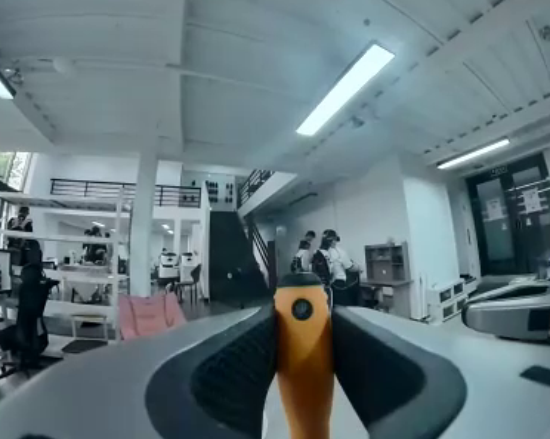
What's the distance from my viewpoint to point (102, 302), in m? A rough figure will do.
Its depth is about 3.41 m.
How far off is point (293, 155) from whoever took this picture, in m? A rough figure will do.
3.67 m.
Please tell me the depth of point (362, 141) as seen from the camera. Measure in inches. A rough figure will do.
123 in or so.
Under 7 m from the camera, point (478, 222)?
yes
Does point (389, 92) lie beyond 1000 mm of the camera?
yes
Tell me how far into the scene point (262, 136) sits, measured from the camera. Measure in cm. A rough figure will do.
About 308 cm.
